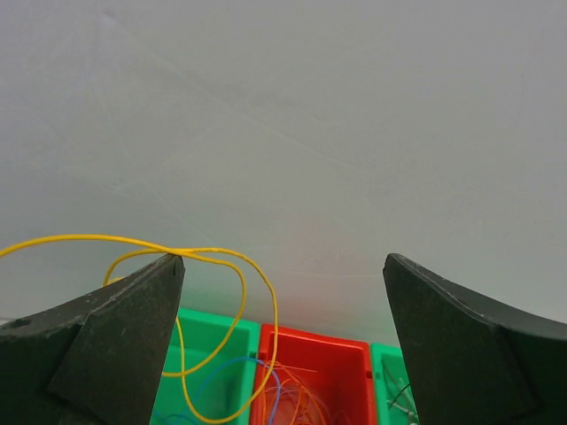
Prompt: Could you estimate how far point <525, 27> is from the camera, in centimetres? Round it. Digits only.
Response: 18

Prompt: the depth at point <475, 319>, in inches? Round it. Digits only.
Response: 3

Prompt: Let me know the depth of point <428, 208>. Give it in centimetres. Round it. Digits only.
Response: 29

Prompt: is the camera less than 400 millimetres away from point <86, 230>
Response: Yes

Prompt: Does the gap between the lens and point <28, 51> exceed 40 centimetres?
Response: No

